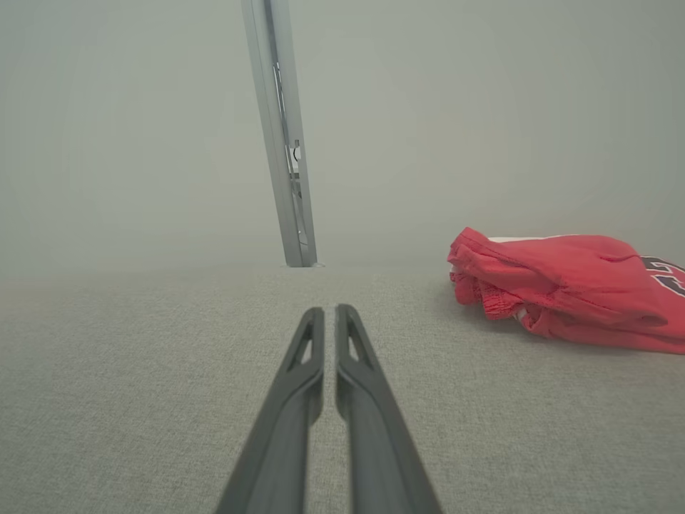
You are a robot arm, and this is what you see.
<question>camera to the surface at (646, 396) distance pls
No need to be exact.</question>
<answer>23 cm</answer>
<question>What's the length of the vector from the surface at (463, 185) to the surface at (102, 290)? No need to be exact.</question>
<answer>61 cm</answer>
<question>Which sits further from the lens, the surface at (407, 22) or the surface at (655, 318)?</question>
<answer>The surface at (407, 22)</answer>
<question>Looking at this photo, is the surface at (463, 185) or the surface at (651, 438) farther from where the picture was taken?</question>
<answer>The surface at (463, 185)</answer>
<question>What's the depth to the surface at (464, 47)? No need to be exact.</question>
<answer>59 cm</answer>
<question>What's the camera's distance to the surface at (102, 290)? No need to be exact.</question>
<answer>45 cm</answer>
